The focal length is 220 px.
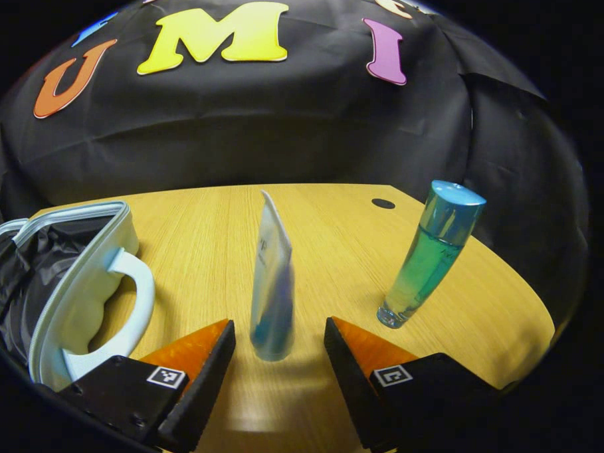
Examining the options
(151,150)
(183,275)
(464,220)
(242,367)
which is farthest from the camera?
(151,150)

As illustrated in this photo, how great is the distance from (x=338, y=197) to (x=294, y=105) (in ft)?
0.833

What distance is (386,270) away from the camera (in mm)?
234

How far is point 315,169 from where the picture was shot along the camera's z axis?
505 mm

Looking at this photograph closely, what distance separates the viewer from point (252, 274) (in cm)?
20.9

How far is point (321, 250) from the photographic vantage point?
0.260m

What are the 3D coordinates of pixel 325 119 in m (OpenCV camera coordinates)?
(0.061, -0.285, 0.434)

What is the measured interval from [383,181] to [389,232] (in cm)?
32.1

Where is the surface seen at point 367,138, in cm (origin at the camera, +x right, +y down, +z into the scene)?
(17.4, -25.9, 48.7)

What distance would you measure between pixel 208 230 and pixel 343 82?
0.473 meters

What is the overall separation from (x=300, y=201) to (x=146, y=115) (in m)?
0.412

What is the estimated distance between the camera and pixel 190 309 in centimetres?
15.7

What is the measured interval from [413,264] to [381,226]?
8.55 inches

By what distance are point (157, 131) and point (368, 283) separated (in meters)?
0.511

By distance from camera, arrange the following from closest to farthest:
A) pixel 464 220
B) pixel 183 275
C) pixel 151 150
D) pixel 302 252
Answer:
pixel 464 220 → pixel 183 275 → pixel 302 252 → pixel 151 150

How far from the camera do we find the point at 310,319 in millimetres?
164

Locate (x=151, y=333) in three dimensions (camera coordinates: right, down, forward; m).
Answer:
(-0.125, 0.103, 0.122)

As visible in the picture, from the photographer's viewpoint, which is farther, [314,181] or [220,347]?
[314,181]

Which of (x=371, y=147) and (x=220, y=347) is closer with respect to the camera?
(x=220, y=347)

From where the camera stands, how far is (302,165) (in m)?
0.489

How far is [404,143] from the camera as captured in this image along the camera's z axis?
1.704 ft
